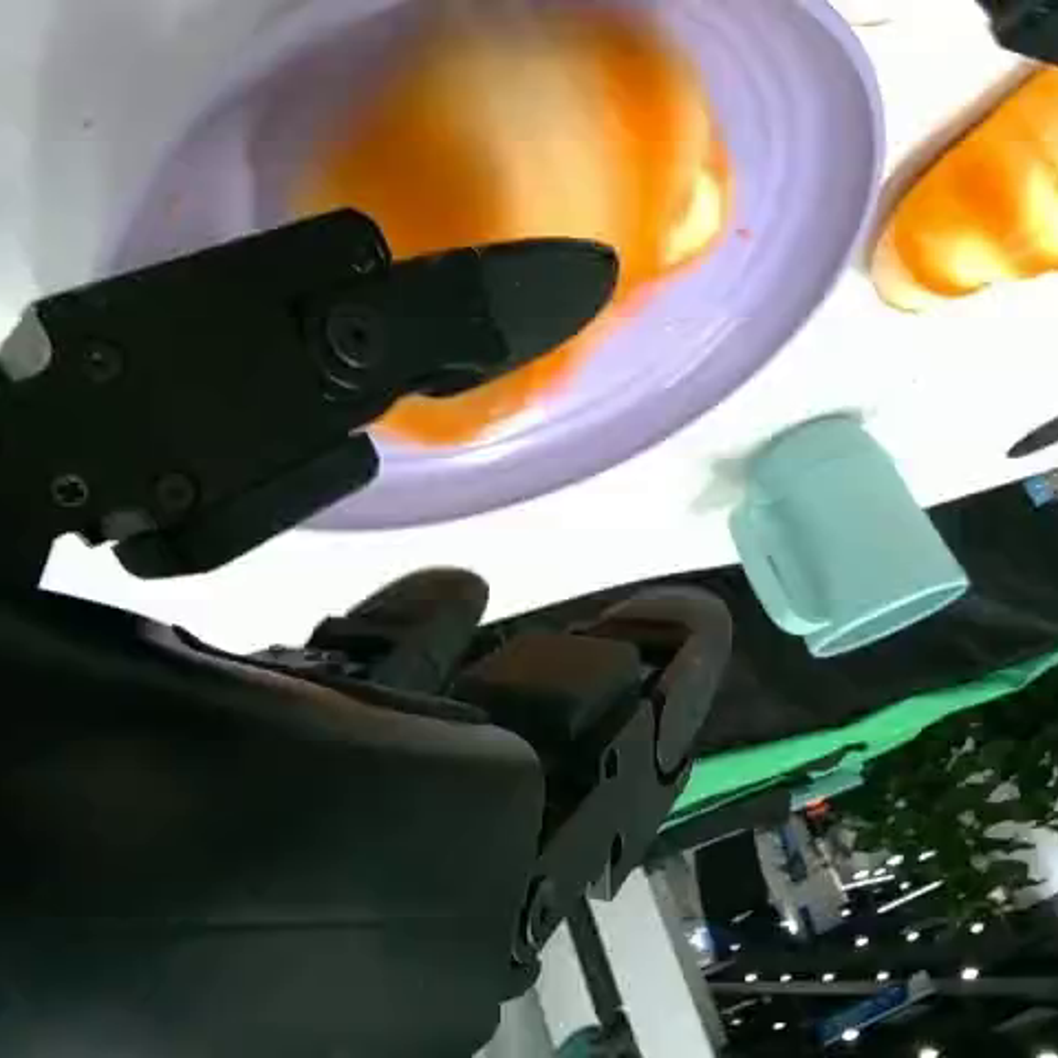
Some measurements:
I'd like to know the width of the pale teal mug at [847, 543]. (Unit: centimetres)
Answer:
8.7 centimetres
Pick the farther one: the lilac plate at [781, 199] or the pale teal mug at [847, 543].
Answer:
the pale teal mug
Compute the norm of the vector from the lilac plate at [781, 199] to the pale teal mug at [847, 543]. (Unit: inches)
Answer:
7.3 inches
